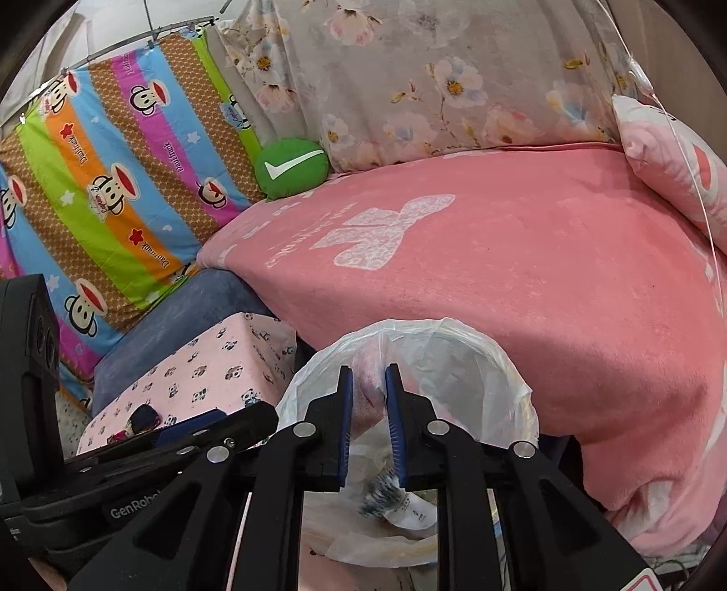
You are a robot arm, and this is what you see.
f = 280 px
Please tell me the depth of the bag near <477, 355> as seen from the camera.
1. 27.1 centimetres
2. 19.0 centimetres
1

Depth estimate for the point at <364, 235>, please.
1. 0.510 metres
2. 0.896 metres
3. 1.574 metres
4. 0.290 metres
1

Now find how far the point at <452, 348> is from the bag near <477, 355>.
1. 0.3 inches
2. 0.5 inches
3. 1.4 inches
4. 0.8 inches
3

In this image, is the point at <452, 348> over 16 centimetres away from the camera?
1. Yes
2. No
1

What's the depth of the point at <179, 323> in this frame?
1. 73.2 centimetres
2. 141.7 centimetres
1

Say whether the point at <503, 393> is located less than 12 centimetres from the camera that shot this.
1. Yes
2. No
2

